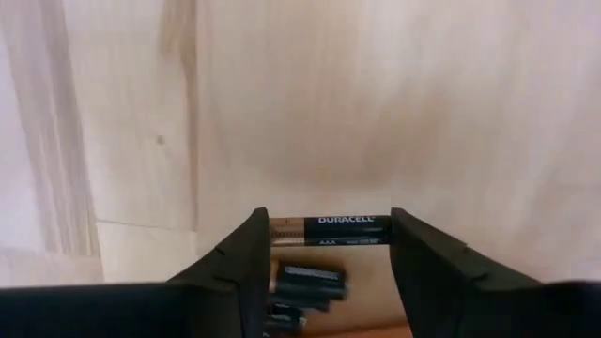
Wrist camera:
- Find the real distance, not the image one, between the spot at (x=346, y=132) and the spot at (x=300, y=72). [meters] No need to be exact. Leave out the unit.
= 0.03
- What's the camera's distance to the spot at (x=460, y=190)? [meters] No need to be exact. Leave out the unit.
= 0.12
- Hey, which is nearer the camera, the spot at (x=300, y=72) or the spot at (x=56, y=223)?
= spot at (x=300, y=72)
